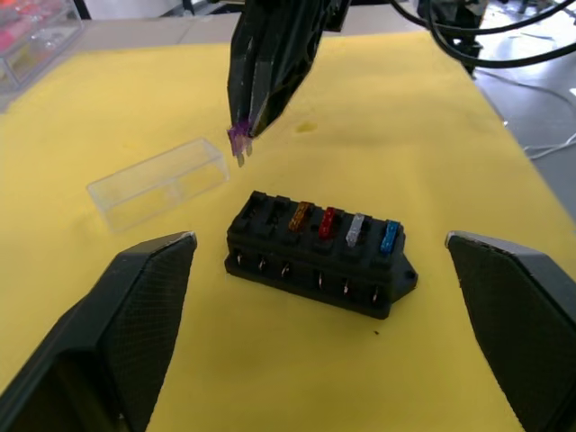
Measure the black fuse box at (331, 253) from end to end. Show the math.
Physical size ≈ 10.6 cm
Edges: (231, 224), (416, 279)
Size in pixels = √((416 − 231)² + (279 − 224)²) = 193 px
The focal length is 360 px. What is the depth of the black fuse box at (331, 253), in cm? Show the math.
Distance from the camera = focal length × physical size ÷ size in pixels = 360 × 10.6 ÷ 193 = 19.8 cm
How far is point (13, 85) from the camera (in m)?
0.46
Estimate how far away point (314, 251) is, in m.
0.19
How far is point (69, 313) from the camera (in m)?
0.06
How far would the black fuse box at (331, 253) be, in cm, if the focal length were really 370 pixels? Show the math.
Distance from the camera = focal length × physical size ÷ size in pixels = 370 × 10.6 ÷ 193 = 20.3 cm
